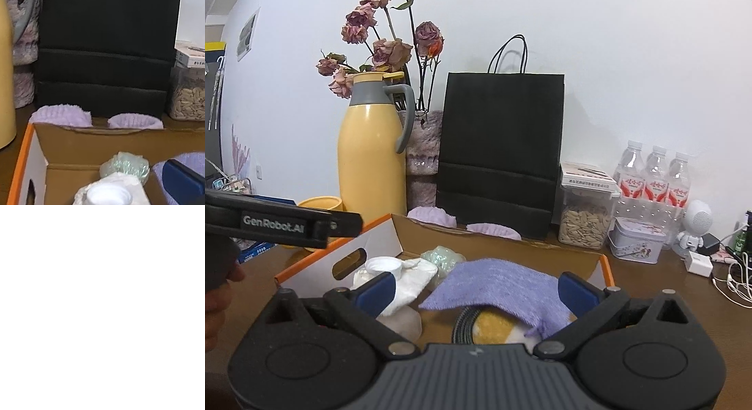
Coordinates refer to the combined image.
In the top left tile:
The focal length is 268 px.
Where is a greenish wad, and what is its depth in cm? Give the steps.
Location: (124, 164)
Edge pixels: (103, 163), (149, 170)
Span in pixels = √((149 - 103)² + (170 - 163)²) = 47 px
True span ≈ 5.5 cm
Distance from the camera = focal length × true span / span in pixels = 268 × 5.5 / 47 = 31.4 cm
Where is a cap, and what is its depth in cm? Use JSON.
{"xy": [109, 198], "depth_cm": 22.1}
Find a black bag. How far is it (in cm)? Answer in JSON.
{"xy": [108, 26], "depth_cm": 47.5}
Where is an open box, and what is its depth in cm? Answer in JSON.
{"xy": [26, 162], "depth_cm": 26.9}
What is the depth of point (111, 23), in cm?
47.4
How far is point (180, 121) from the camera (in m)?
0.536
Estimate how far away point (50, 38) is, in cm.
48.7
